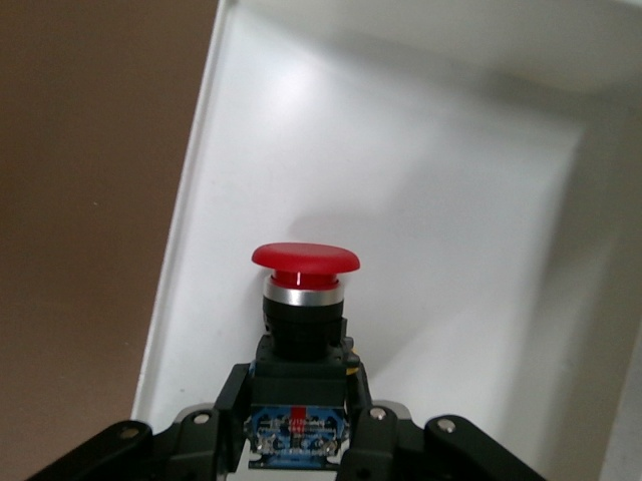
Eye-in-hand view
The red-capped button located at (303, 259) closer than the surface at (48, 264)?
yep
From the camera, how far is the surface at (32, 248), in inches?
12.1
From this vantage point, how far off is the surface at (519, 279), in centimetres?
17.8
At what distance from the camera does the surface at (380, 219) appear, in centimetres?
17.1
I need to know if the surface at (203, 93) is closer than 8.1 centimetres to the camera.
nope
